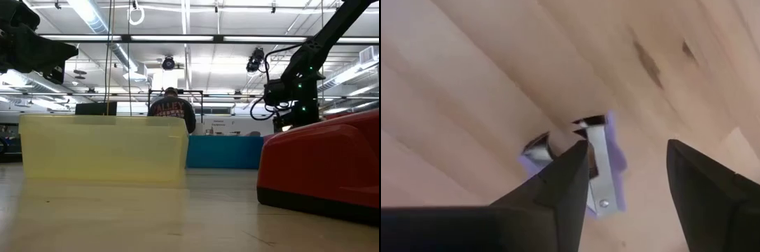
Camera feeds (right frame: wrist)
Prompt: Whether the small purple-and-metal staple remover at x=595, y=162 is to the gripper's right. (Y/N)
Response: N.

